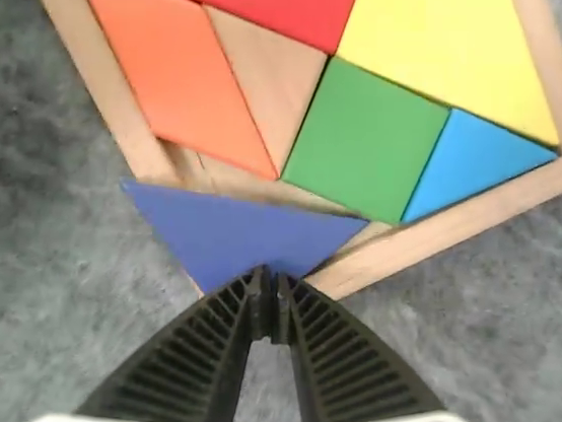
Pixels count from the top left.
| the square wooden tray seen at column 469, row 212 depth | 13 centimetres |
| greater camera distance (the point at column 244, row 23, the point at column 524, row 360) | The point at column 524, row 360 |
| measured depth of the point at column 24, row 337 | 14 centimetres |
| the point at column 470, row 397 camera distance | 14 centimetres |
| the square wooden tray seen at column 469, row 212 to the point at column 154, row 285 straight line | 9 centimetres |
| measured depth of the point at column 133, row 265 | 13 centimetres |
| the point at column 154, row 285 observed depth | 14 centimetres |
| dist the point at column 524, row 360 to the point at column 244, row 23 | 13 centimetres |
